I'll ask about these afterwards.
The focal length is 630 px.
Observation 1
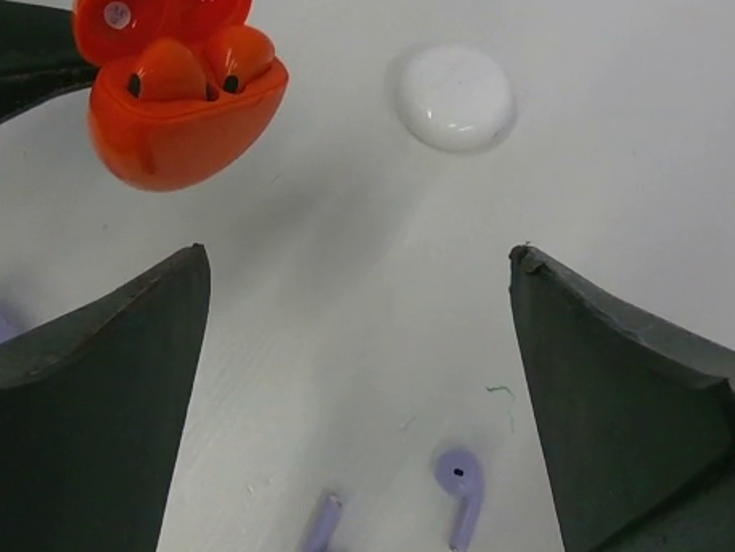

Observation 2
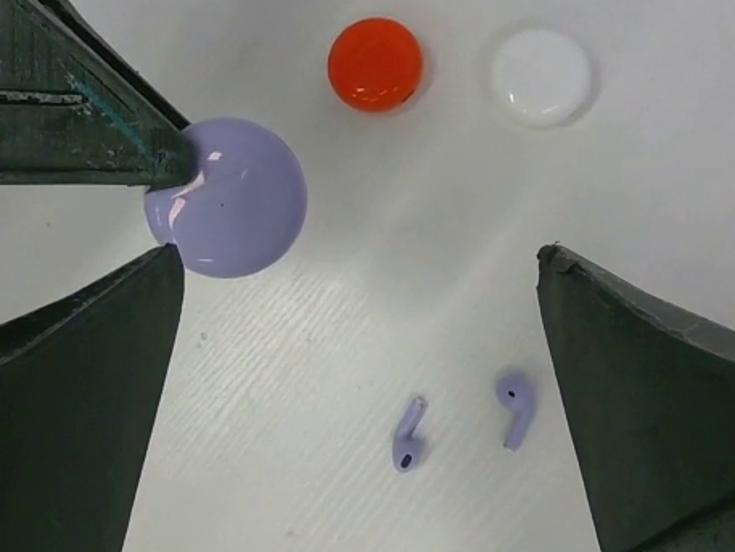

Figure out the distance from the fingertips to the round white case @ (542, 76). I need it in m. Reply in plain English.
Measured from the fingertips, the round white case @ (542, 76) is 0.181 m away.
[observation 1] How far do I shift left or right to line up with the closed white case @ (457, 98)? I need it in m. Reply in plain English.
To be in line with the closed white case @ (457, 98), the fingertips should slide 0.040 m right.
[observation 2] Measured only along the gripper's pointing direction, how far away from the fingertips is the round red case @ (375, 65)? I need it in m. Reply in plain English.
The remaining forward travel before the fingers are even with the round red case @ (375, 65) is 0.164 m.
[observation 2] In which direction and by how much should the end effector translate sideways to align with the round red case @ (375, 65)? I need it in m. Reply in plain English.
Lining my fingers up with the round red case @ (375, 65) takes a sideways move of 0.007 m right.
